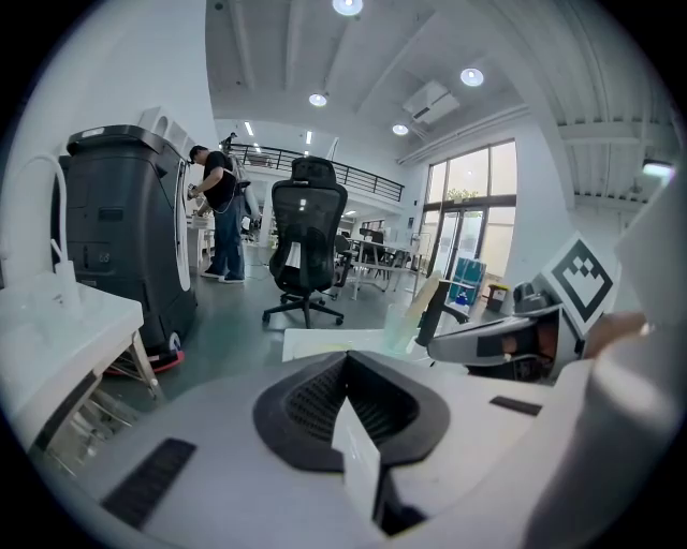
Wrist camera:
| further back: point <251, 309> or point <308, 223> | Point <251, 309> |
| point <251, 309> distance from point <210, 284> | 0.7 meters |
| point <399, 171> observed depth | 5.5 meters |
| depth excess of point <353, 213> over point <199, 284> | 4.4 meters |
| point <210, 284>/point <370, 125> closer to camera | Point <210, 284> |
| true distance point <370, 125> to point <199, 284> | 6.7 meters |
